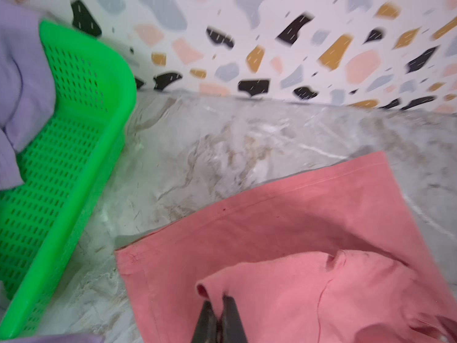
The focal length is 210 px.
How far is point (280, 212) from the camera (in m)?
0.302
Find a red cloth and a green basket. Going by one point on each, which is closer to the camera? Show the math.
Red cloth: pixel (329, 209), depth ≈ 31.7 cm
Green basket: pixel (41, 212), depth ≈ 24.7 cm
Depths: 24.7 < 31.7
Closer to the camera: green basket
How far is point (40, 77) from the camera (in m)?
0.248
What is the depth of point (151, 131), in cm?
30.8
